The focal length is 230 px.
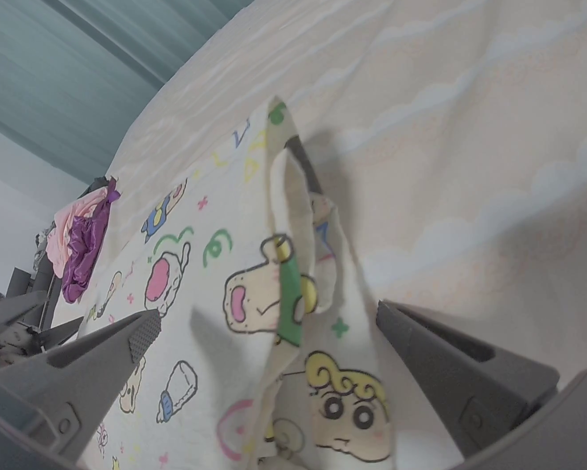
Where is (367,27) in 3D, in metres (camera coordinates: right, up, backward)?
(0.076, 0.186, -0.157)

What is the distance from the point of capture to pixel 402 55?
0.412 ft

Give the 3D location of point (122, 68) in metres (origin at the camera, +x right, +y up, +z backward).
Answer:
(-1.099, 1.061, -0.992)

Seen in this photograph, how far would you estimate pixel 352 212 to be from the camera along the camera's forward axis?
0.11 metres

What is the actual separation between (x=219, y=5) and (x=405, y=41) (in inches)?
54.79

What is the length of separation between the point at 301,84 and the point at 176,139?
0.830 feet

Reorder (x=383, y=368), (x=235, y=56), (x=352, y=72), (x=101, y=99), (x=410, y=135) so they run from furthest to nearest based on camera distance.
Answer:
1. (x=101, y=99)
2. (x=235, y=56)
3. (x=352, y=72)
4. (x=410, y=135)
5. (x=383, y=368)

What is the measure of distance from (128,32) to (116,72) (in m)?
0.31

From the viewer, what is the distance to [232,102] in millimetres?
253

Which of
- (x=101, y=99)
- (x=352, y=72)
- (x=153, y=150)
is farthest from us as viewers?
(x=101, y=99)

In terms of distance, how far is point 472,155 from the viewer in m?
0.09

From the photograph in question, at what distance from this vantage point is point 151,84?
45.49 inches

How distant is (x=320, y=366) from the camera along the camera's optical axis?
0.300 ft

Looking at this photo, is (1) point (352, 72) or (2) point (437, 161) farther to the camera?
(1) point (352, 72)

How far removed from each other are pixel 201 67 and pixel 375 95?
24.59 inches

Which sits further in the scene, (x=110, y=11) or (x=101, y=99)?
(x=101, y=99)

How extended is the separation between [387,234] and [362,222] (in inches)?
0.53

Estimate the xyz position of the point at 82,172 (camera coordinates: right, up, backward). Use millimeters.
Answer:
(-2119, 564, -1666)

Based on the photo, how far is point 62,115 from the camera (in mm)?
1111

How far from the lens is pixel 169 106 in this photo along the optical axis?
522 mm

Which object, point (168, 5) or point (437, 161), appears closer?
point (437, 161)

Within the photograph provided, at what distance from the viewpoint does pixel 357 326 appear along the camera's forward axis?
0.09m

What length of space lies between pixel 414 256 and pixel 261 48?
0.36 m
